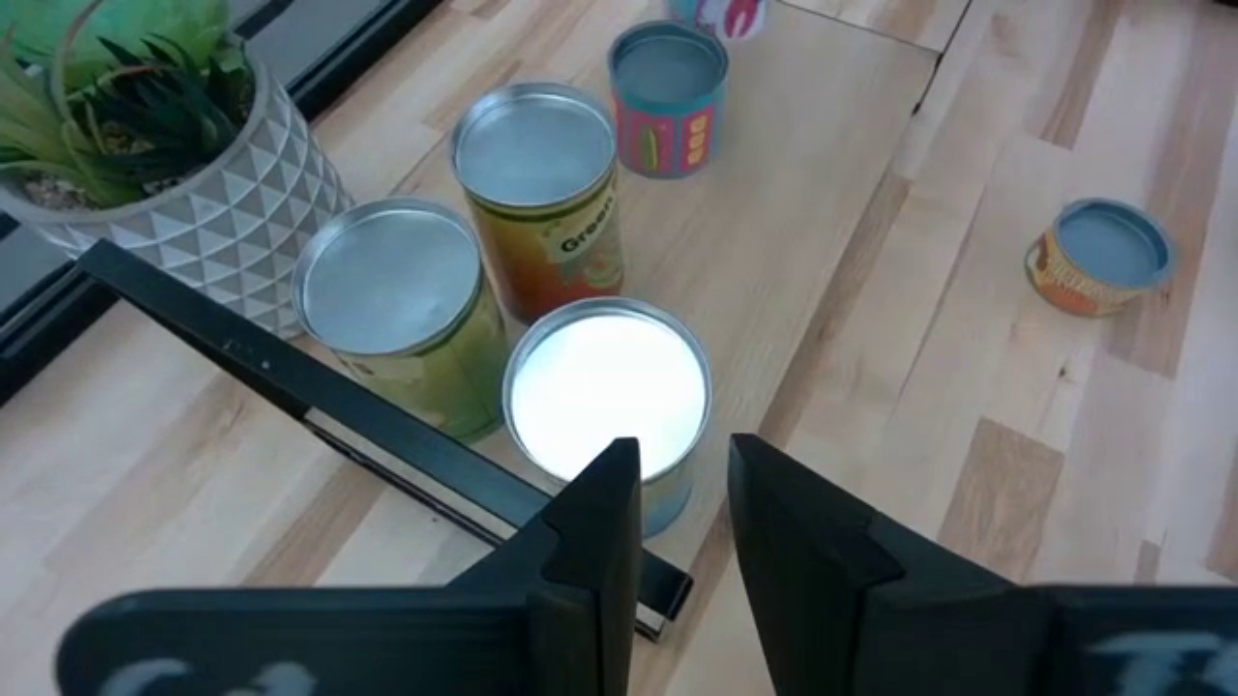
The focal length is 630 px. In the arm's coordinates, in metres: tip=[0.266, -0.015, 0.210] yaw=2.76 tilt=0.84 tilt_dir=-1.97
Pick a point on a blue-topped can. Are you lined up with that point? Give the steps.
Blue-topped can: pixel (668, 58)
Spot straight below the gripper: (639, 609)
Gap right in the image: about 0.016 m
Gap up in the image: about 0.272 m
Image right, in the arm's axes = (cos(yaw), sin(yaw)) = (cos(2.76), sin(2.76)) = (-0.928, 0.372)
Image up, in the arm's axes = (-sin(yaw), cos(yaw)) = (-0.372, -0.928)
Move = gap right * image right + gap up * image up = 0.016 * (-0.928, 0.372) + 0.272 * (-0.372, -0.928) = (-0.116, -0.246) m
Target = tip + move = (0.266, -0.015) + (-0.116, -0.246) = (0.150, -0.261) m
Length of the move = sqrt((-0.116)^2 + (-0.246)^2) = 0.272 m
Lined up (within 0.02 m)? 0.272 >= 0.02, so no
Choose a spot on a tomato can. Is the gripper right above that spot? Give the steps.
Tomato can: pixel (1097, 260)
Spot straight below the gripper: (639, 609)
Gap right in the image: about 0.270 m
Gap up in the image: about 0.185 m
Image right, in the arm's axes = (cos(yaw), sin(yaw)) = (cos(2.76), sin(2.76)) = (-0.928, 0.372)
Image up, in the arm's axes = (-sin(yaw), cos(yaw)) = (-0.372, -0.928)
Move = gap right * image right + gap up * image up = 0.270 * (-0.928, 0.372) + 0.185 * (-0.372, -0.928) = (-0.319, -0.071) m
Target = tip + move = (0.266, -0.015) + (-0.319, -0.071) = (-0.053, -0.086) m
Length of the move = sqrt((-0.319)^2 + (-0.071)^2) = 0.327 m
Lined up (within 0.02 m)? 0.327 >= 0.02, so no
